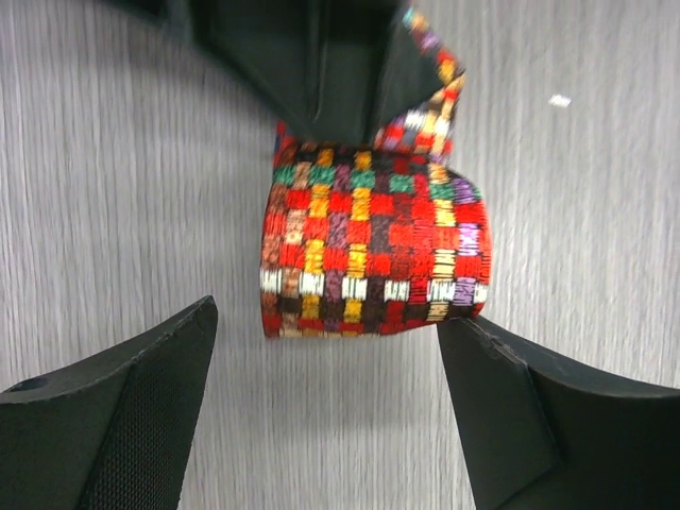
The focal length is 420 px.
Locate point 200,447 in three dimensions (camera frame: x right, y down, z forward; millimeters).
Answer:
(-64, 87, 188)

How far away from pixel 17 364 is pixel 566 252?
25.2cm

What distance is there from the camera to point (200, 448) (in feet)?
0.62

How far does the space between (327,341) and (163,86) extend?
131mm

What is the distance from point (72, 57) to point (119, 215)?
0.222 feet

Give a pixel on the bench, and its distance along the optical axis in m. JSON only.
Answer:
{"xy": [97, 159], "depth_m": 0.176}

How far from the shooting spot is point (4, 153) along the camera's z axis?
0.17 m

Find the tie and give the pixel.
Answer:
(371, 250)

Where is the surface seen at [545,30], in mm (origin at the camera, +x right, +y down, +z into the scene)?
(92, -102, 185)

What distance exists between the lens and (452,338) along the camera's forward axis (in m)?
0.14

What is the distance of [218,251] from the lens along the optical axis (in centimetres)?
18.2

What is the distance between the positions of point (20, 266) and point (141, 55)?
0.342 feet

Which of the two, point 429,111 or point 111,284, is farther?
point 111,284

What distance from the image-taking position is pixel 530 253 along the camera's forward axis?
0.19 meters

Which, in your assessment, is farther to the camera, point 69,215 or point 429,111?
point 69,215

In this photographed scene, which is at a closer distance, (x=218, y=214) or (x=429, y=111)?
(x=429, y=111)

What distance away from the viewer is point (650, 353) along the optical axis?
0.654 ft

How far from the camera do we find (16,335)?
18.0 centimetres

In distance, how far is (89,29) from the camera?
0.565ft
